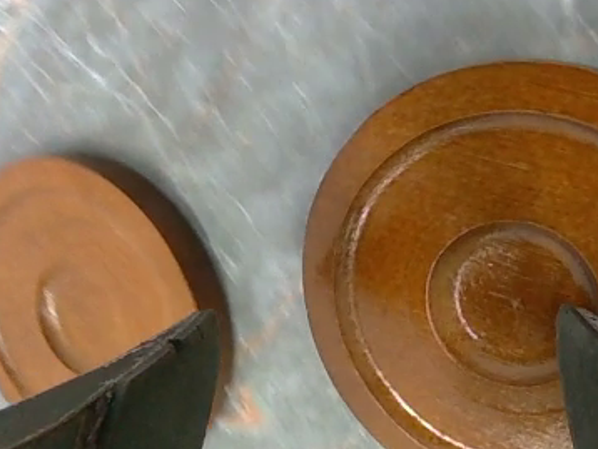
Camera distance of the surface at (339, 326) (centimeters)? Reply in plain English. The camera sees the surface at (339, 326) at a depth of 17.0 centimeters.
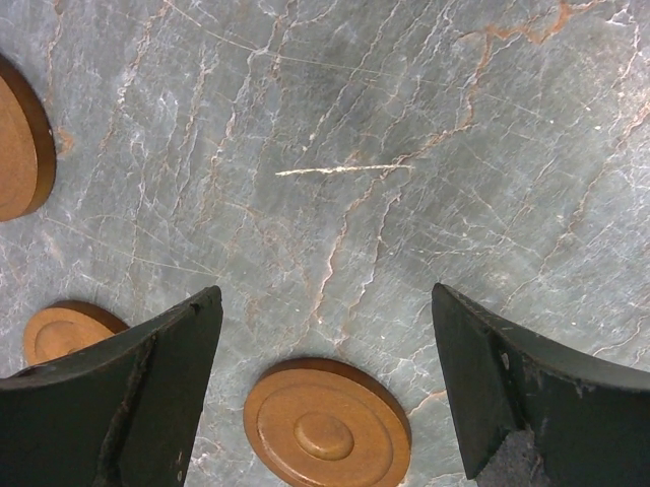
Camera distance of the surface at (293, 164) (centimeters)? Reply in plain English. The camera sees the surface at (293, 164) at a depth of 20.0 centimeters.
